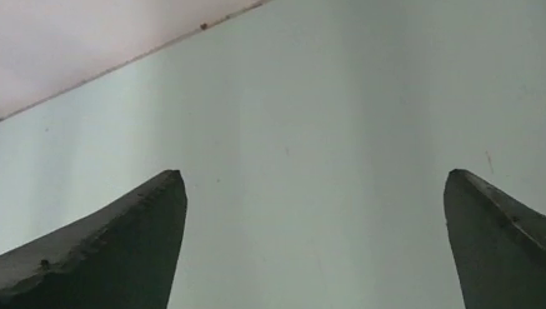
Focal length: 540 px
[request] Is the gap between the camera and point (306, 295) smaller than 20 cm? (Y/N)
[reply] N
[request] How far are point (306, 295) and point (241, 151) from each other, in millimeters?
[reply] Roughly 206 mm
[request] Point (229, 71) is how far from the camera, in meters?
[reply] Roughly 0.760 m
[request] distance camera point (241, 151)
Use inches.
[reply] Roughly 27.5 in
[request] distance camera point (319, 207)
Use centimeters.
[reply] Roughly 60.8 cm
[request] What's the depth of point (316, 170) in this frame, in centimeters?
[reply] Roughly 62.6 cm
